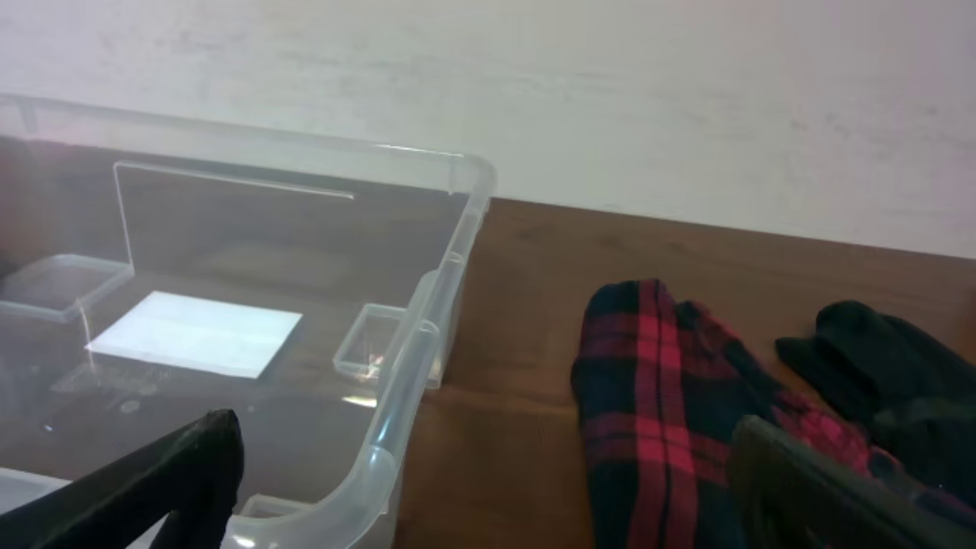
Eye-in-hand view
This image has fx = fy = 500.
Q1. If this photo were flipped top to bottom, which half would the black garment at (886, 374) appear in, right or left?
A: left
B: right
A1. B

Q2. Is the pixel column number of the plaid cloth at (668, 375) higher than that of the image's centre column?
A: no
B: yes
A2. B

